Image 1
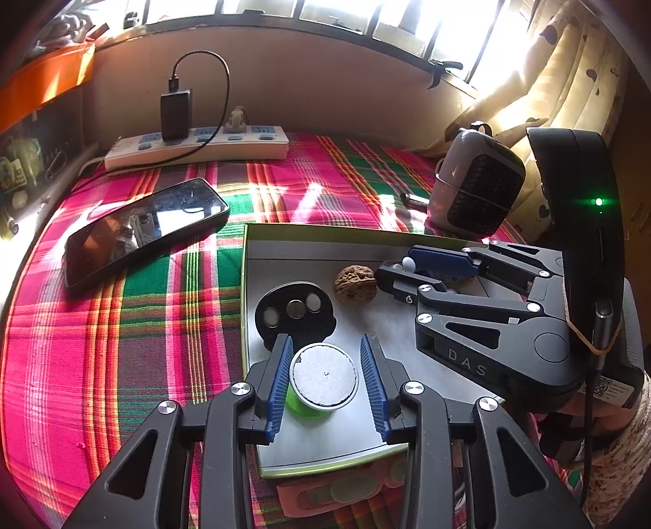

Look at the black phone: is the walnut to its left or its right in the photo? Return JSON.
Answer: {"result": "right"}
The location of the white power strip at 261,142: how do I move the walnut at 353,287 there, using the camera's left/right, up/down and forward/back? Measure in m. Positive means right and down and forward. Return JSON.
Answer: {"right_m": -0.100, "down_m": -0.177, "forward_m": 0.110}
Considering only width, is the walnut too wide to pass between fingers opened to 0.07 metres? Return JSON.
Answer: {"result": false}
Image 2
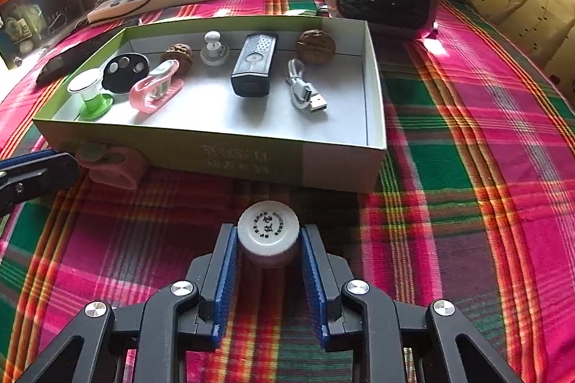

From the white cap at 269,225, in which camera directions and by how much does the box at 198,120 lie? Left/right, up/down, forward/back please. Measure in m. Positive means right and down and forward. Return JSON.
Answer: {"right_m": -0.048, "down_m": -0.056, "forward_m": 0.075}
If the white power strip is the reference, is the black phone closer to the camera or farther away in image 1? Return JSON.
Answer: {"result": "closer"}
